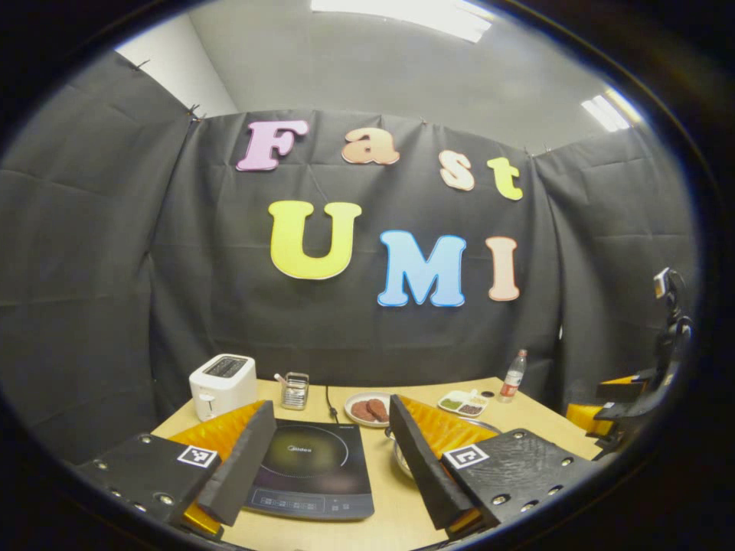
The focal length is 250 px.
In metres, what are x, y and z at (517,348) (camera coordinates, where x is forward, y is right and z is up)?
(1.090, 0.827, -0.434)

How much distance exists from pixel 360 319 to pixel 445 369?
0.495 metres

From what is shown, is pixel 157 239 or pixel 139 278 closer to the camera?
pixel 139 278

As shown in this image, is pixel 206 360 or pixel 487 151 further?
pixel 487 151

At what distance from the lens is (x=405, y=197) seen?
0.972 meters

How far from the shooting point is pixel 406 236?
37.65 inches

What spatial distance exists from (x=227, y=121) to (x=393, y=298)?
1234 mm

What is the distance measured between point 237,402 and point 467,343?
96.0cm

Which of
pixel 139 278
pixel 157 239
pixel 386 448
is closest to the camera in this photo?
pixel 386 448

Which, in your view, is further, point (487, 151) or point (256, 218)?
point (487, 151)

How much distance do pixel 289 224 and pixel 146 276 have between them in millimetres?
655

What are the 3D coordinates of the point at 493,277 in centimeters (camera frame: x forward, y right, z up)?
(104.2, 59.5, -0.8)

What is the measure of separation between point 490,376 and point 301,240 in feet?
3.888

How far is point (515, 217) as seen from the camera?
108.6 centimetres

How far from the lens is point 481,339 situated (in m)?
1.039

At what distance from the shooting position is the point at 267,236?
86.2 cm

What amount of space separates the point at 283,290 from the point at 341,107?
5.906 ft

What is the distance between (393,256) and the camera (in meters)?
0.946

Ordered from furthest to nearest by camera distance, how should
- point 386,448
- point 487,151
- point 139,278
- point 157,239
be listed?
point 487,151
point 157,239
point 139,278
point 386,448

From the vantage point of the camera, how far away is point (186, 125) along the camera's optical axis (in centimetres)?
77.5

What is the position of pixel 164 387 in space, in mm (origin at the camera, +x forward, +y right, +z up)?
(722, -921, -606)

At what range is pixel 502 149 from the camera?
1106mm

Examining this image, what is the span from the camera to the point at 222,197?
2.703 feet
